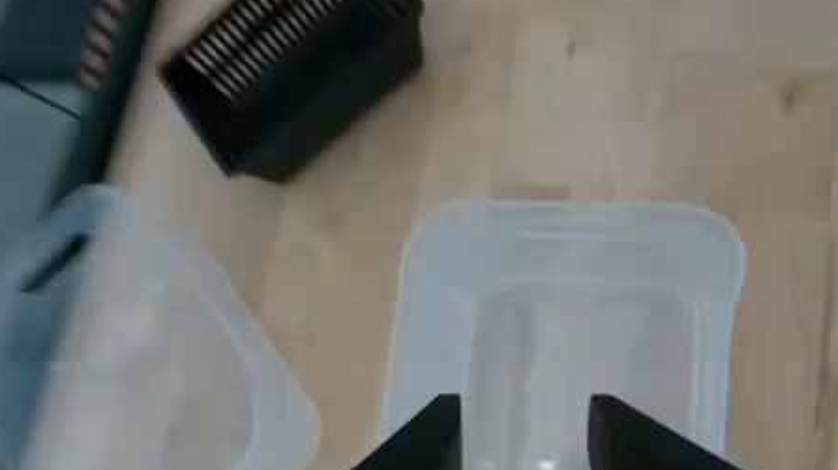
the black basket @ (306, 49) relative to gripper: left 13 cm / up 9 cm / forward 37 cm
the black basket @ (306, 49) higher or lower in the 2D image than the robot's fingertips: higher
